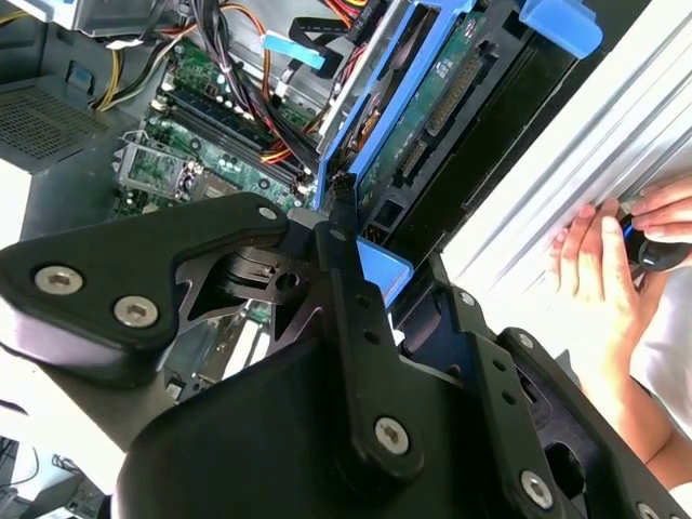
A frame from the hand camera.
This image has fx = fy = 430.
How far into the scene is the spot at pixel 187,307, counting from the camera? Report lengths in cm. 9.3 cm or so.
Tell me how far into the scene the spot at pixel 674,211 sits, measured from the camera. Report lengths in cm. Roughly 37.2 cm.
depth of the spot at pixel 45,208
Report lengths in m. Roughly 0.332 m.
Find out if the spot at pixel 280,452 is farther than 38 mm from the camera yep
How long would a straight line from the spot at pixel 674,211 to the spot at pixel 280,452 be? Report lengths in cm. About 43.7 cm, straight-line.
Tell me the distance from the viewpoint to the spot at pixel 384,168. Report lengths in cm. Approximately 14.0 cm.
